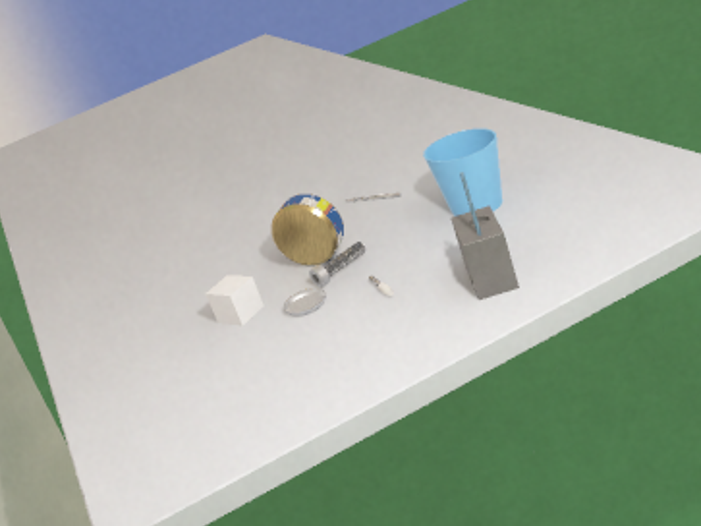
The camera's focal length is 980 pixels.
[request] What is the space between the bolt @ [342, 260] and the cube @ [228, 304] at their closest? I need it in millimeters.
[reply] 62 millimetres
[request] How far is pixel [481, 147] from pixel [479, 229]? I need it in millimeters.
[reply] 240 millimetres
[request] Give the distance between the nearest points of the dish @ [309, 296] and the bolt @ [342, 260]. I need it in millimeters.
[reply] 10 millimetres
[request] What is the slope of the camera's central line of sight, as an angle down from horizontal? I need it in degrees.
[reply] 25°
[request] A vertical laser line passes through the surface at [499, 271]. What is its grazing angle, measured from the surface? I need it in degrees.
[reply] 0°
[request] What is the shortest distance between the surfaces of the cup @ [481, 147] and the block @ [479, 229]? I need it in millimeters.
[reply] 105 millimetres
